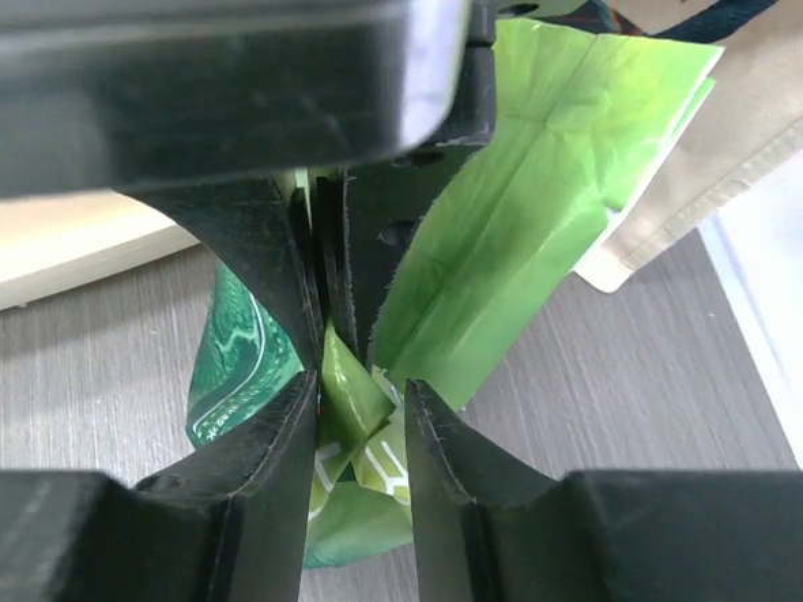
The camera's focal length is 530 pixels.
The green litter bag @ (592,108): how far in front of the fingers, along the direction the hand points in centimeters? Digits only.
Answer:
6.1
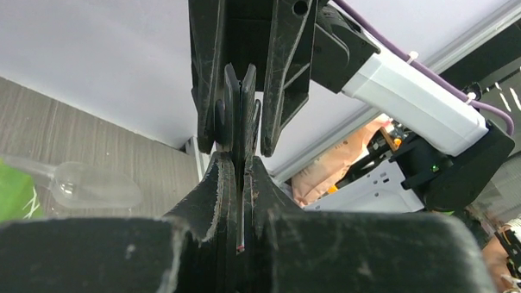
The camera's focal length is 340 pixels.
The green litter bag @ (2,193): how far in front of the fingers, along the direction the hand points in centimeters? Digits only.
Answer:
1.6
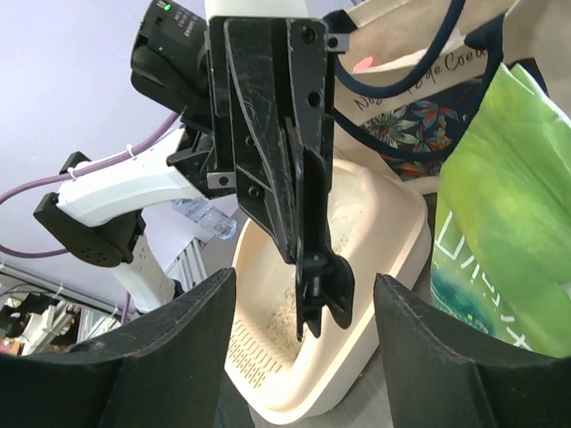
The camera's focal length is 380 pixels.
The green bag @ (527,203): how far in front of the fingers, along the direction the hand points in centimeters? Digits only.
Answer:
8.6
